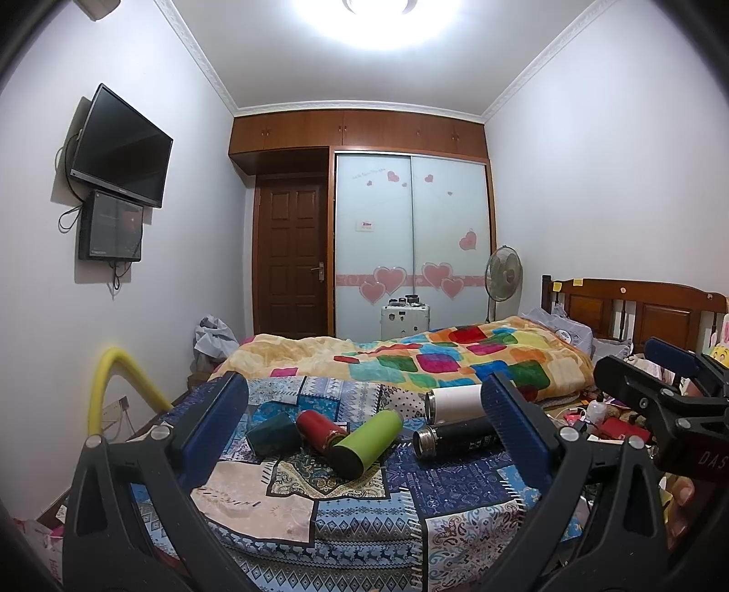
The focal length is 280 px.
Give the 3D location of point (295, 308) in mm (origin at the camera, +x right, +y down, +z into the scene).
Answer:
(-755, 163, 2967)

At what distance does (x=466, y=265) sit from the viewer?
242.8 centimetres

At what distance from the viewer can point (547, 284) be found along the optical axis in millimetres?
1624

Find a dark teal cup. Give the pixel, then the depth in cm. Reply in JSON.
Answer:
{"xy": [274, 435], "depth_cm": 41.7}

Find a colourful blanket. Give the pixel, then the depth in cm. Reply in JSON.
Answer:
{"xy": [433, 364], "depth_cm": 101.0}

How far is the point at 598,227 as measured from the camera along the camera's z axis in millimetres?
1124

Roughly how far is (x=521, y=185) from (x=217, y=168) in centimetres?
256.6

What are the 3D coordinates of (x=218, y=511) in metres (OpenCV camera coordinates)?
(-0.190, 0.283, 0.242)

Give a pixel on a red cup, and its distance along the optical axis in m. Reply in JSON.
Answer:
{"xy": [321, 431], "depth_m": 0.436}

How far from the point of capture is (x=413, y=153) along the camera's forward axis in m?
2.319

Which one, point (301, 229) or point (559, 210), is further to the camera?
point (301, 229)

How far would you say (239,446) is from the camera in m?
0.429

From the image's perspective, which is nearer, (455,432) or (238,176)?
(455,432)

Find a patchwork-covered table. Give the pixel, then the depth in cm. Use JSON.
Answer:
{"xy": [365, 515], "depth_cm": 27.0}

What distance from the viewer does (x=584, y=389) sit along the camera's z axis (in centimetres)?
84.6

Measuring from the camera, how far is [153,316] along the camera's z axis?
4.145ft

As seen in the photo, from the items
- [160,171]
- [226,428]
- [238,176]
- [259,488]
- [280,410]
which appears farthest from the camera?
[238,176]

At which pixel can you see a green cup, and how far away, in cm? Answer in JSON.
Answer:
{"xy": [367, 442], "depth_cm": 39.6}

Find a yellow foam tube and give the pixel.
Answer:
(98, 387)

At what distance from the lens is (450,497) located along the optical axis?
0.303 metres

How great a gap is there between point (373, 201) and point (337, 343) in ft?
4.848

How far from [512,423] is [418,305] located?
6.711 ft

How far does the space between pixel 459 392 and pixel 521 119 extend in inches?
88.93
